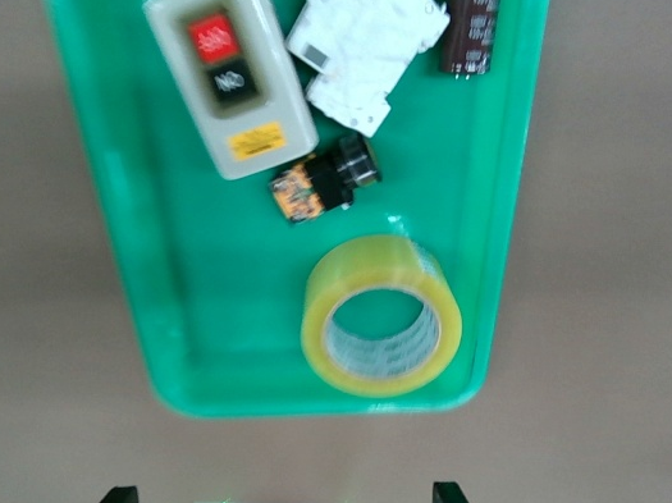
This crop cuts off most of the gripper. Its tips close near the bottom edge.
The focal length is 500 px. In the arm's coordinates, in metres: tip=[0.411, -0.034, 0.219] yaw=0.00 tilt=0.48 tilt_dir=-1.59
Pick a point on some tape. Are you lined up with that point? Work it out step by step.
Tape: at (391, 365)
Where the gripper would land: (307, 224)
Error right in the image ≈ 0.061 m
Error up in the image ≈ -0.100 m
Image right, in the arm's axes = (cos(yaw), sin(yaw)) = (cos(0.00), sin(0.00)) = (1.000, 0.000)
Image up, in the arm's axes = (-sin(yaw), cos(yaw)) = (0.000, 1.000)
Move = error right × image right + error up × image up = 0.061 × (1.000, 0.000) + (-0.100) × (0.000, 1.000) = (0.061, -0.100) m
New position = tip + move = (0.411, -0.034) + (0.061, -0.100) = (0.472, -0.134) m
Distance to move = √(0.061² + (-0.100)²) = 0.117 m
Lined up (within 0.02 m)? 0.117 ≥ 0.02, so no
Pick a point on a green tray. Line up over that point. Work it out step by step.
Green tray: at (215, 268)
Where the gripper would land: (307, 224)
Error right in the image ≈ -0.069 m
Error up in the image ≈ -0.033 m
Image right, in the arm's axes = (cos(yaw), sin(yaw)) = (cos(0.00), sin(0.00)) = (1.000, 0.000)
Image up, in the arm's axes = (-sin(yaw), cos(yaw)) = (0.000, 1.000)
Move = error right × image right + error up × image up = -0.069 × (1.000, 0.000) + (-0.033) × (0.000, 1.000) = (-0.069, -0.033) m
New position = tip + move = (0.411, -0.034) + (-0.069, -0.033) = (0.342, -0.067) m
Distance to move = √((-0.069)² + (-0.033)²) = 0.076 m
Lined up to begin with (within 0.02 m)? 0.076 ≥ 0.02, so no
